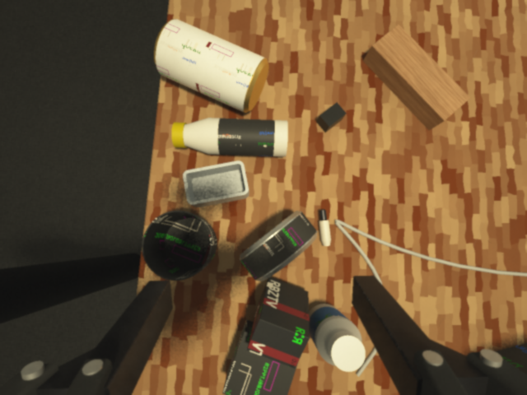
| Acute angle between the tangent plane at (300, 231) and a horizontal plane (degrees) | 34° |
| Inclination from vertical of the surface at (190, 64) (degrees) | 52° |
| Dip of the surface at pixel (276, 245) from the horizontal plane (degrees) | 5° |
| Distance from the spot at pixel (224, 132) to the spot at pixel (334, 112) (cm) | 13.9 cm |
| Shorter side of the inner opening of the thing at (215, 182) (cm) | 3.3 cm |
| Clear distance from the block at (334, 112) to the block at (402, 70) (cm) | 7.7 cm |
